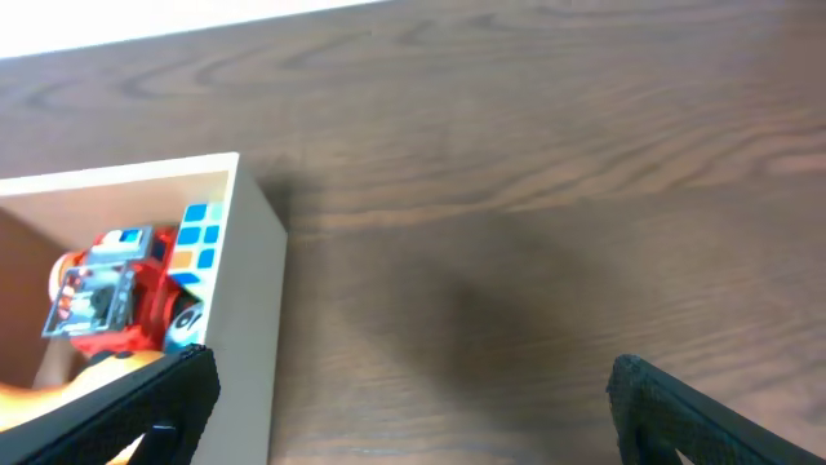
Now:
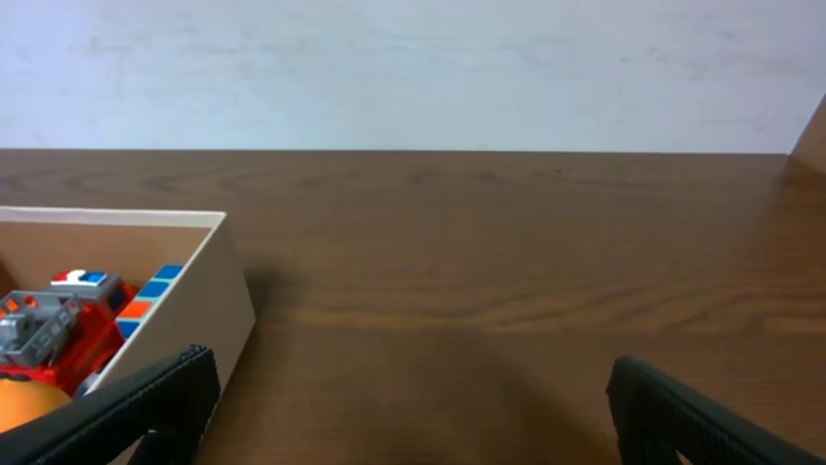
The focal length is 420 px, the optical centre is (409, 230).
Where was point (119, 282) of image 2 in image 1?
[155, 233]
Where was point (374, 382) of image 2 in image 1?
[411, 278]
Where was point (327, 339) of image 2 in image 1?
[358, 243]
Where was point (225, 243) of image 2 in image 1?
[244, 183]
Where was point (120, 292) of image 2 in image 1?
[160, 243]
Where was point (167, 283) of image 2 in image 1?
[198, 227]
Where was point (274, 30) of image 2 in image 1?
out of view
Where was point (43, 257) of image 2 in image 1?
[68, 217]
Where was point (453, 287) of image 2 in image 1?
[467, 169]
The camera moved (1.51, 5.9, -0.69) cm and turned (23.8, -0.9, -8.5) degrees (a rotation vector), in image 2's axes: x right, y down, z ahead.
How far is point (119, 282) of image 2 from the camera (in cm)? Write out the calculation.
Match in image 1: (155, 233)
Lens distortion: small
Corrected for the turn = (155, 233) rotated by (-23.8, 0.9, 8.5) degrees = (134, 375)
Disparity in y = 375 − 282 = 93 px
Pixels from centre = 375 − 230 = 145 px
Depth = (focal length × move down − pixels from centre × move ahead) / disparity = (420 × 5.9 − 145 × (-0.69)) / 93 = (2478 − (-100.05)) / 93 = 2578.05 / 93 = 27.7 cm
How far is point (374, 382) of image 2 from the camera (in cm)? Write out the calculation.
Match in image 1: (411, 278)
Lens distortion: small
Corrected for the turn = (411, 278) rotated by (-23.8, 0.9, 8.5) degrees = (396, 475)
Disparity in y = 475 − 382 = 93 px
Pixels from centre = 475 − 230 = 245 px
Depth = (focal length × move down − pixels from centre × move ahead) / disparity = (420 × 5.9 − 245 × (-0.69)) / 93 = (2478 − (-169.05)) / 93 = 2647.05 / 93 = 28.5 cm
